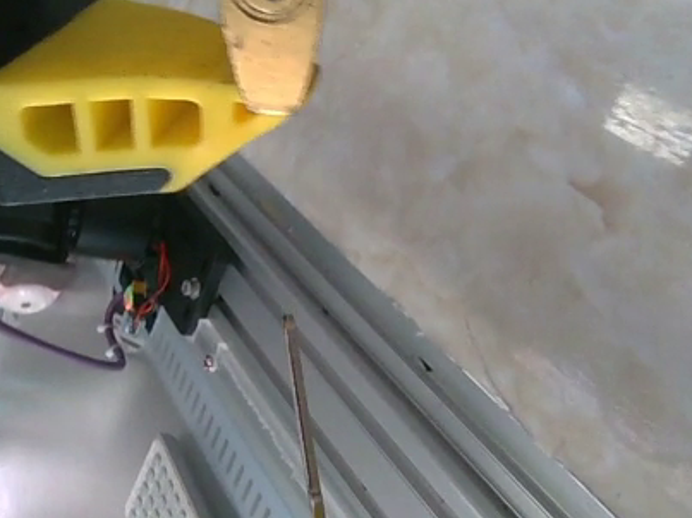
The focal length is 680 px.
(1) how far is the spot at pixel (670, 228) from the spot at pixel (658, 86) in real life
I need it in cm.
Solution: About 4.7 centimeters.
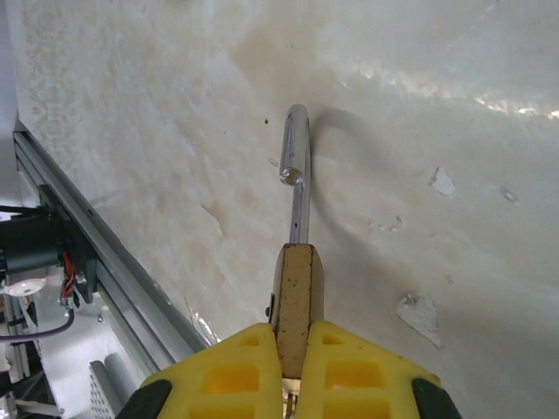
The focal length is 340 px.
(2) how far is the spot at pixel (49, 260) from the spot at pixel (402, 29) in real life
I need it in cm.
Solution: About 43.5 centimeters.
